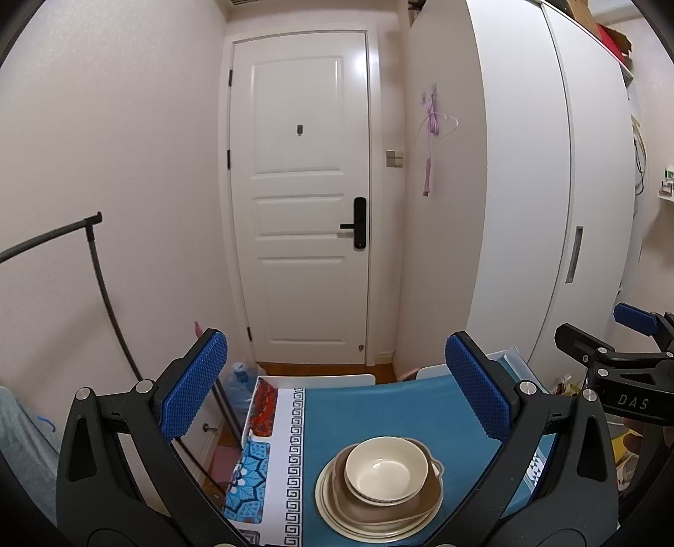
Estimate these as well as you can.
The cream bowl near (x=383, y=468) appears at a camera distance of 29 centimetres.
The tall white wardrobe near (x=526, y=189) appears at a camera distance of 52 centimetres.
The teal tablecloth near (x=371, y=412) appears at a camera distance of 46 centimetres.
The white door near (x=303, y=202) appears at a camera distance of 125 centimetres.
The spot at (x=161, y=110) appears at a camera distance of 65 centimetres.
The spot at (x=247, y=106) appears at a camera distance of 108 centimetres.
